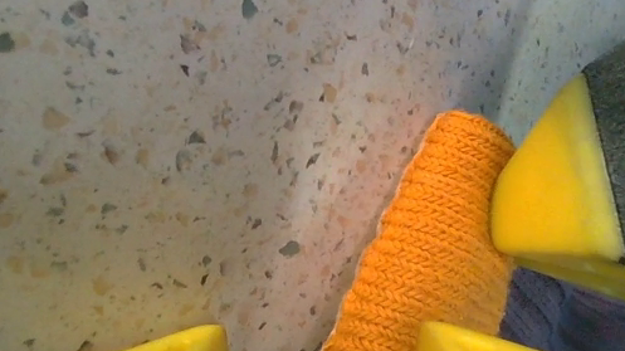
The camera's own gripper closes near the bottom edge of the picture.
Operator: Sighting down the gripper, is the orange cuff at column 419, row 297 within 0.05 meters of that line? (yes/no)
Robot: yes
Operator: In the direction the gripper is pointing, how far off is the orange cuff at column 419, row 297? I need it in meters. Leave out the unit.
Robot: 0.013
